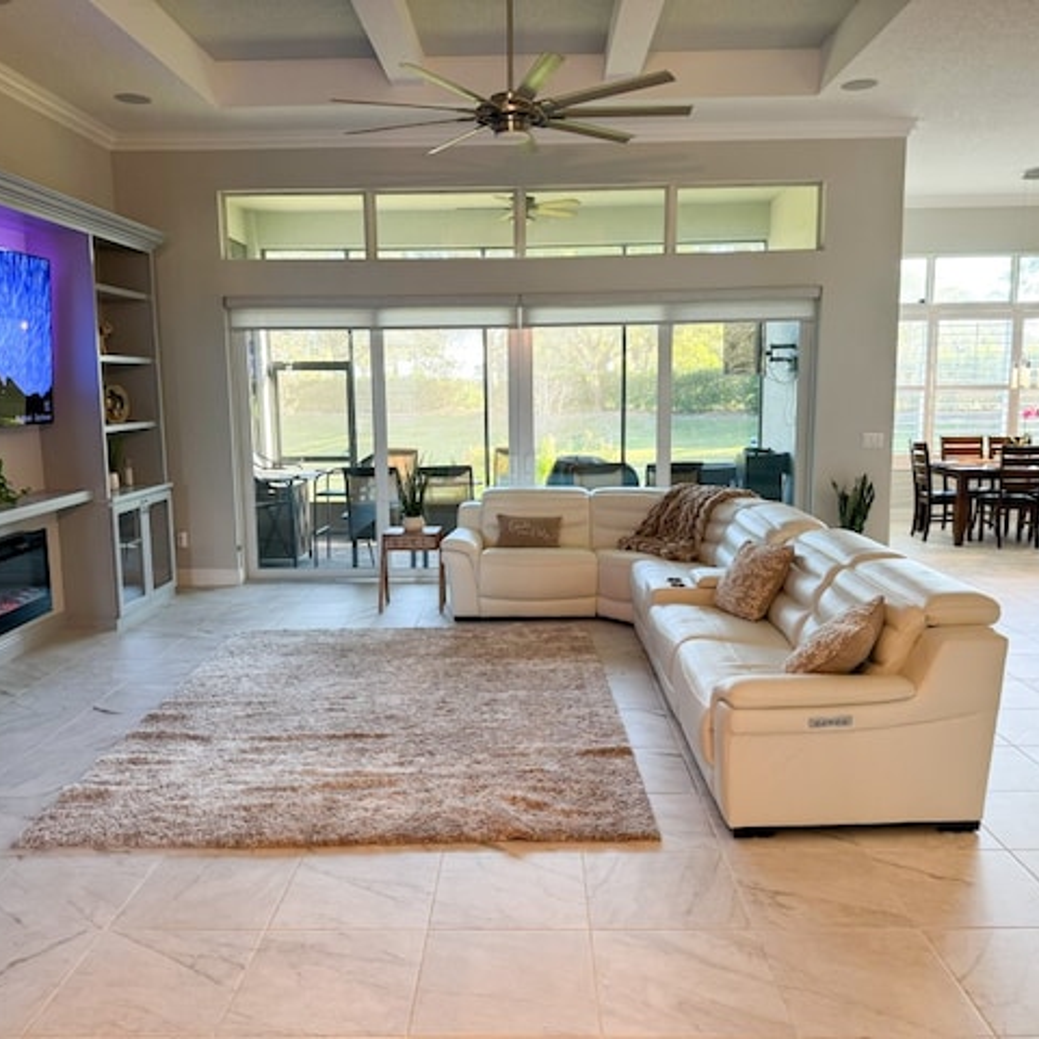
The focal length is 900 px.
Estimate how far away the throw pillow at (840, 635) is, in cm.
320.5
